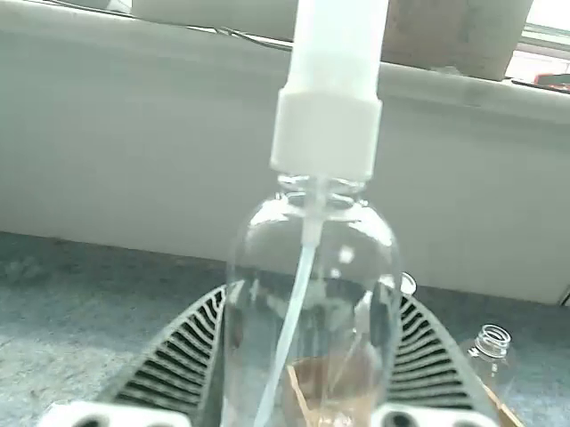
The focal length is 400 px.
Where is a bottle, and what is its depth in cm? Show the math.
Location: (490, 353)
Opposite edges: (477, 336), (513, 378)
Apparent span = √((513 − 477)² + (378 − 336)²) = 55 px
Physical span ≈ 3.8 cm
Depth = focal length × physical span / apparent span = 400 × 3.8 / 55 = 27.6 cm
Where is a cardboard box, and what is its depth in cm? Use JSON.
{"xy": [472, 36], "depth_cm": 42.4}
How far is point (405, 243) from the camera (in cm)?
50.9
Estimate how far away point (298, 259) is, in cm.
8.5
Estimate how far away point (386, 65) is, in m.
0.40
